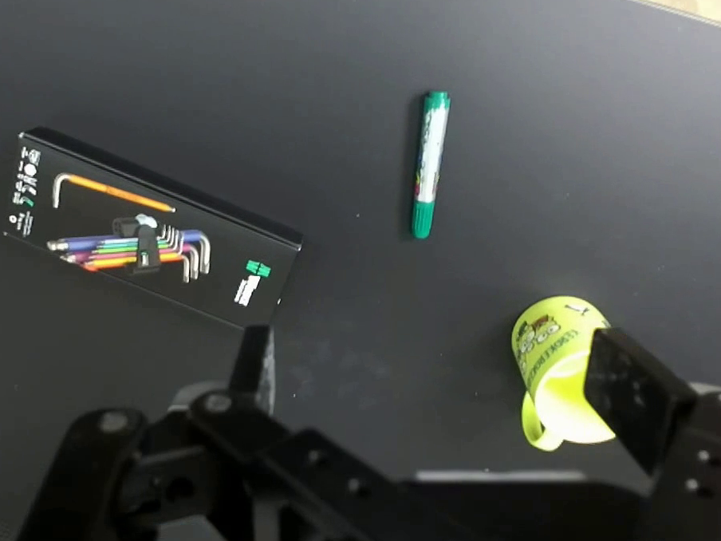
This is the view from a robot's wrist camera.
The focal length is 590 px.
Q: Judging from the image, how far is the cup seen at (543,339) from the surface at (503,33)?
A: ~24.3 centimeters
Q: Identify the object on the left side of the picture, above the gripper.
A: It is a black box with a picture of colorful hex keys on it.
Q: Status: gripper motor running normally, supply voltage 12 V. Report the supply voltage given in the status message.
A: The supply voltage is 12 V.
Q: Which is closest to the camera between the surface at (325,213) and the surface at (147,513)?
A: The surface at (147,513)
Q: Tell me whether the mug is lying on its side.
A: Yes, it is.
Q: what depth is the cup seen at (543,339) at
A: ~49.1 centimeters
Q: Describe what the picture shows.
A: A robot gripper is over a dark table holding a boxed hex key set, a green and white marker, and a yellow-green mug.
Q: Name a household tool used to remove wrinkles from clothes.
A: An iron.
